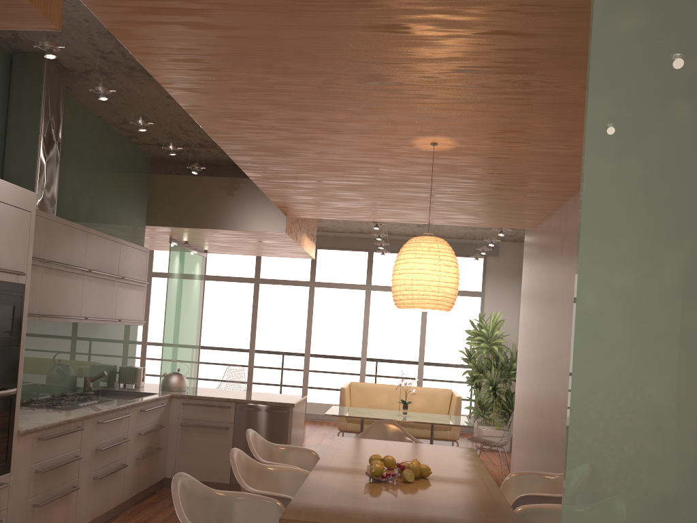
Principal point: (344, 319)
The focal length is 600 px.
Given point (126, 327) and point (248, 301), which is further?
point (248, 301)

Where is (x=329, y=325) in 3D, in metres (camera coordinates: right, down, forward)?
(-0.26, 0.11, 10.81)

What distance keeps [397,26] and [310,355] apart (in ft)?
28.6

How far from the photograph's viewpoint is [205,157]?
655 cm

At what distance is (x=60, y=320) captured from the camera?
4402 millimetres

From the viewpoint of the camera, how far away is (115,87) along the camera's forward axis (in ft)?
15.5

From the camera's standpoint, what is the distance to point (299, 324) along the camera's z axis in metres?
10.9

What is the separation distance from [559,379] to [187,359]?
518 cm

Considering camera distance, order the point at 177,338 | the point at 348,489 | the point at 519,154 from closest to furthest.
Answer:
1. the point at 348,489
2. the point at 519,154
3. the point at 177,338

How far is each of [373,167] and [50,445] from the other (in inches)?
112

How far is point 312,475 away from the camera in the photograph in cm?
323

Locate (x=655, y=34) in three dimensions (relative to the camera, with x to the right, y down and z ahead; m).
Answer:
(0.51, -0.46, 0.98)

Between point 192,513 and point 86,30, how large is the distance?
307 cm

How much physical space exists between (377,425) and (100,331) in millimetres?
2797

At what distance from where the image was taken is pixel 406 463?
11.1 feet

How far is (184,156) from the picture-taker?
21.6ft

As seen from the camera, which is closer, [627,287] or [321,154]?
[627,287]

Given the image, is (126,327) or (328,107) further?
(126,327)

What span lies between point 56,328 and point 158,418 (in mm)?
1190

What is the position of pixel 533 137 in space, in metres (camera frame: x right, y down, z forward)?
(1.10, -1.06, 3.49)

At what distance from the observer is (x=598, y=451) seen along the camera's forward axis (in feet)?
3.17

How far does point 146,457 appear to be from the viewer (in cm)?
530

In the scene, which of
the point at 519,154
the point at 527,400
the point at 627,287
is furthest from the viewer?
the point at 527,400
